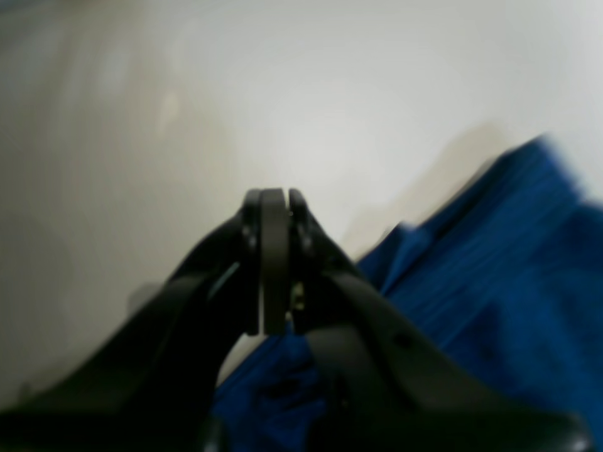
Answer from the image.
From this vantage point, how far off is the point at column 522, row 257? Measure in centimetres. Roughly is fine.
The point at column 522, row 257 sits about 14 cm away.
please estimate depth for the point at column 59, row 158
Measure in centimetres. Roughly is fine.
I'd estimate 20 cm.
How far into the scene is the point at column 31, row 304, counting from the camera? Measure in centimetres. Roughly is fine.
17 cm from the camera.
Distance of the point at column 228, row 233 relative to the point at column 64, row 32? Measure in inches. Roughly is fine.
9 in or so.
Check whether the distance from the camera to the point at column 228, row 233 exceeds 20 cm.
No.
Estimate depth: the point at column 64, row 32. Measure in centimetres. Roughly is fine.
It's 22 cm away.
